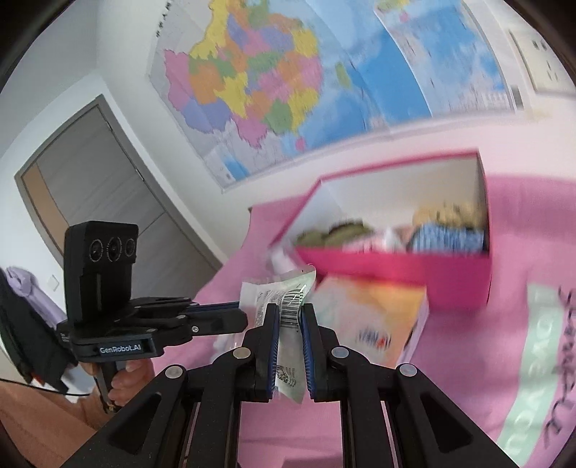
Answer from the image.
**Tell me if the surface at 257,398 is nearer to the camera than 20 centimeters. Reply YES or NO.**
YES

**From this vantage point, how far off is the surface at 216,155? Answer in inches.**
approximately 26.4 inches

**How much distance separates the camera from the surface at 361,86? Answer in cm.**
approximately 25.2 centimeters

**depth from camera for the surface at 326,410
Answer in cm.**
approximately 18.7 centimeters

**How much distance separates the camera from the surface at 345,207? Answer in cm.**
approximately 41.5 centimeters

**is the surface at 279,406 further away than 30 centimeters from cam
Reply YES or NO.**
NO

